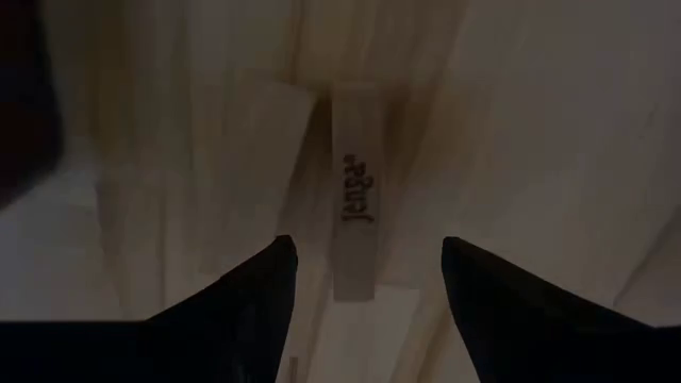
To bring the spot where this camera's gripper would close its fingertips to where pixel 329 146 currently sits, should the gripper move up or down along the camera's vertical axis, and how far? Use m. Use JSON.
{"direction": "up", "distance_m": 0.037}

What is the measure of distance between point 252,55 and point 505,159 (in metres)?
0.099

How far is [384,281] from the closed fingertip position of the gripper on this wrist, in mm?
47

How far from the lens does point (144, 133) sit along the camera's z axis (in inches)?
4.82

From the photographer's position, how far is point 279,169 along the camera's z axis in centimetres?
12.9

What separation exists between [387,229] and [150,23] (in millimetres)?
110

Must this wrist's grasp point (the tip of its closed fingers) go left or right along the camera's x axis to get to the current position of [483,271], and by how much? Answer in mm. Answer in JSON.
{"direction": "right", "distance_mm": 23}

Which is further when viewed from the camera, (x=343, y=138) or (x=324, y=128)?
(x=324, y=128)

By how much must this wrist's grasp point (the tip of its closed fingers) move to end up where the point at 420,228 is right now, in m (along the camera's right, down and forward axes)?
(0.022, -0.005, 0.032)

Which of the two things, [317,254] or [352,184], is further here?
[317,254]

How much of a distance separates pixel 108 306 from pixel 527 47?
0.200 metres

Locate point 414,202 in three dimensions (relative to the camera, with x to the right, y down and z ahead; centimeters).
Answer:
(2.8, 0.3, 13.7)

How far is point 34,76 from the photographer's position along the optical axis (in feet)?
0.357

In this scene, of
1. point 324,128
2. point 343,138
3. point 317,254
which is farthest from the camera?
point 317,254

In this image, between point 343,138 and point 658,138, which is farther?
point 658,138

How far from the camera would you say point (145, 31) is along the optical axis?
4.30 inches

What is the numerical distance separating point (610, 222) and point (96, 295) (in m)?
0.225

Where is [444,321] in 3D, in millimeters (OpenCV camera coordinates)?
(48, 60, 163)

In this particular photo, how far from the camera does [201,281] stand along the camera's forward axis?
0.491 ft

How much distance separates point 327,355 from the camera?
0.558 feet

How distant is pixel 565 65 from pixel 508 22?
2.6cm

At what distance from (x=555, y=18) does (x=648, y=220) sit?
0.096m

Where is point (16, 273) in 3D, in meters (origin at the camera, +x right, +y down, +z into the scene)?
(-0.139, 0.034, 0.146)

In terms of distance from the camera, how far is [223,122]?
12.2cm

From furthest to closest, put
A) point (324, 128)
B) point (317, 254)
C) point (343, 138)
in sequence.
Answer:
1. point (317, 254)
2. point (324, 128)
3. point (343, 138)

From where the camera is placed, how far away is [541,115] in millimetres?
124

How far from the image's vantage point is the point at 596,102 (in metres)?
0.123
